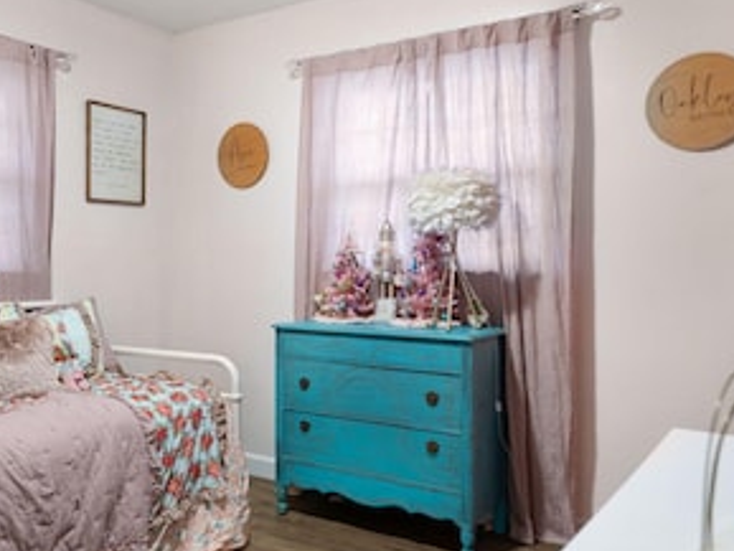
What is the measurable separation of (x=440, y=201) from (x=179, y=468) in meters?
1.46

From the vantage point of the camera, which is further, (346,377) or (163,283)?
(163,283)

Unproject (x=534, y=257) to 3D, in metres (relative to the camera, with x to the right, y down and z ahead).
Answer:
(0.65, -0.08, 3.03)

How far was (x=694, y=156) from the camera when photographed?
2819 mm

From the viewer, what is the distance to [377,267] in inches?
127

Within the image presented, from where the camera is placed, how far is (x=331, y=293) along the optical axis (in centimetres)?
325

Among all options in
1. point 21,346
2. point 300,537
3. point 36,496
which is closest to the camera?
point 36,496

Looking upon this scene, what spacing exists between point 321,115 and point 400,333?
1.22 metres

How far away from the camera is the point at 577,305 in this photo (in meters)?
2.97

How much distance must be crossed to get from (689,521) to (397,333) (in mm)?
1652

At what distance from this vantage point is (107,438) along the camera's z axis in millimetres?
2082

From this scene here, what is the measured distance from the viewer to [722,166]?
2779 millimetres

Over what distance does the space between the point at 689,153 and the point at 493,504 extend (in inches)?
60.0

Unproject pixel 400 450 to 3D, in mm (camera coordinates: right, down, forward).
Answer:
(106, 688, 2858)

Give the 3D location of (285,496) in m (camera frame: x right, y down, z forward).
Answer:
(-0.38, 0.97, 3.12)

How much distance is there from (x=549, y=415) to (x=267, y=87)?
2066mm

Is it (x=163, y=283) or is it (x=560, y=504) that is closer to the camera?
(x=560, y=504)

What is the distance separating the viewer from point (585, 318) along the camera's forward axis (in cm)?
297

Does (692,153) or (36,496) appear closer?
(36,496)

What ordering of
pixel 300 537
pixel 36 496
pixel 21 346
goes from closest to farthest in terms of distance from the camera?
pixel 36 496 → pixel 21 346 → pixel 300 537

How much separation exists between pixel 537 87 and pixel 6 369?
91.2 inches

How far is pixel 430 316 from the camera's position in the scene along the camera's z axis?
3.03 meters

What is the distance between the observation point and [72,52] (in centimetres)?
325
